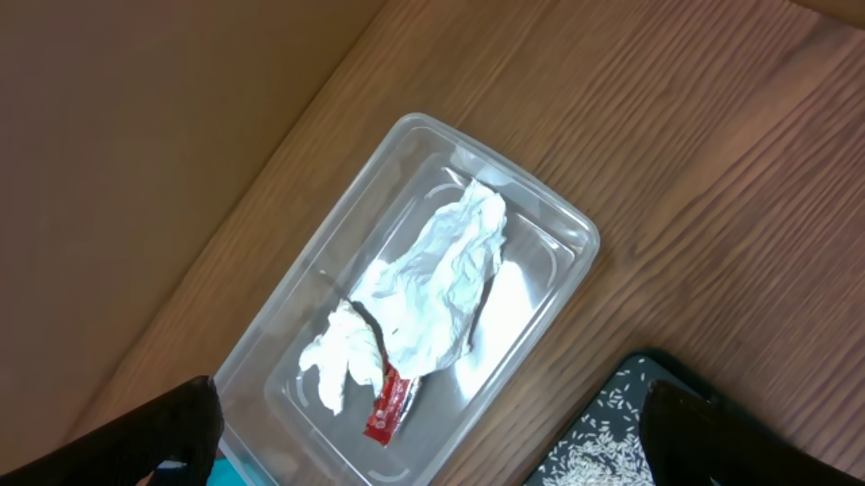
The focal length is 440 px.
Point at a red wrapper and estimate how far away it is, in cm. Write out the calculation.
Position in the image: (392, 405)
Edges: (377, 440), (401, 380)
Span in the image = √((401 − 377)² + (440 − 380)²) = 65 px
True span ≈ 5.5 cm
Distance = focal length × true span ÷ span in the image = 440 × 5.5 ÷ 65 = 37.2 cm
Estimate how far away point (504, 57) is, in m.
0.448
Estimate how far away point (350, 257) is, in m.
0.448
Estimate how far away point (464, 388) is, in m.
0.406
